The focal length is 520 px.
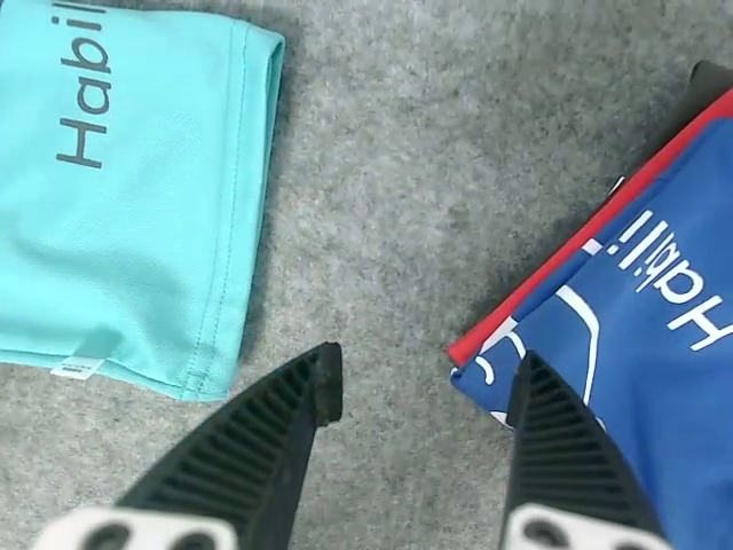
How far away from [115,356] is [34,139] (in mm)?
97

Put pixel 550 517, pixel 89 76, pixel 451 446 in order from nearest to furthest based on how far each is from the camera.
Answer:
pixel 550 517, pixel 89 76, pixel 451 446

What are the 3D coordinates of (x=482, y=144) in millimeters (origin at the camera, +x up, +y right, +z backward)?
(51, 48, -209)

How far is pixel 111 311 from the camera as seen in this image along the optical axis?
0.760 ft

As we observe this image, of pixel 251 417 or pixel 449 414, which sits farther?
pixel 449 414

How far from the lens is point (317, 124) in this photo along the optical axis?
0.21 metres

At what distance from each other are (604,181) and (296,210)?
127mm

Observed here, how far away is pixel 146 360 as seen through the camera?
0.23m

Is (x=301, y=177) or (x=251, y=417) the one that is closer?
(x=251, y=417)

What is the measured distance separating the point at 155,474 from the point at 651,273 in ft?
0.51

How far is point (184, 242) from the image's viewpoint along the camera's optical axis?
223 millimetres

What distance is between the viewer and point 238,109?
20.6cm

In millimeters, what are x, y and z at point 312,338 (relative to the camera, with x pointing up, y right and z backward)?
(-31, -23, -237)

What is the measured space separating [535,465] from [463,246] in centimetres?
14.1

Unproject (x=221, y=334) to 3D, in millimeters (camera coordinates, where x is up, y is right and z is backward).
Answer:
(-28, -63, -235)

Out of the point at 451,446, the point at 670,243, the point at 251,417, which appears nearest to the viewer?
the point at 251,417

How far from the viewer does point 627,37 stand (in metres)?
0.20

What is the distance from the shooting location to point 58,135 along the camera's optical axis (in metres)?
0.21

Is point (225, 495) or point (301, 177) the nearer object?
point (225, 495)

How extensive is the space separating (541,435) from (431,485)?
0.18 metres

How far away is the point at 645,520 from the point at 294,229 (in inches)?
6.69

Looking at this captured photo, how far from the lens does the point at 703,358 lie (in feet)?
0.59

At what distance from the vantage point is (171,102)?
206 mm
